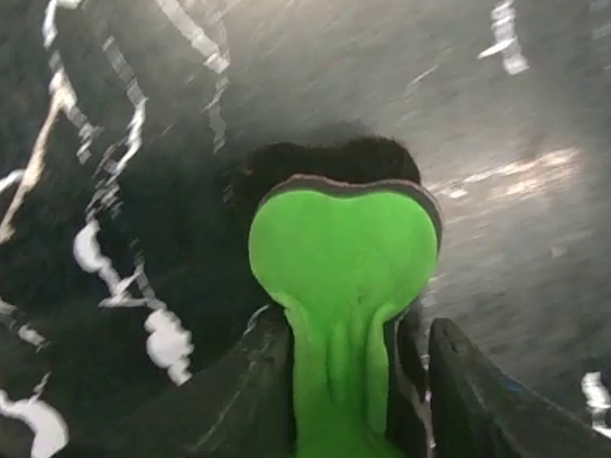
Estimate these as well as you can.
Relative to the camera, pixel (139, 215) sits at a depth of 147 millimeters.
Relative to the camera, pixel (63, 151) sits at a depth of 144 millimeters.
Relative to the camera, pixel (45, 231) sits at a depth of 146 millimeters.
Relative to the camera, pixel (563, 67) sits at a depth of 152 millimeters.
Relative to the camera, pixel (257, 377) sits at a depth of 105 millimeters.
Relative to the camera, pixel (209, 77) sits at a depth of 144 millimeters.
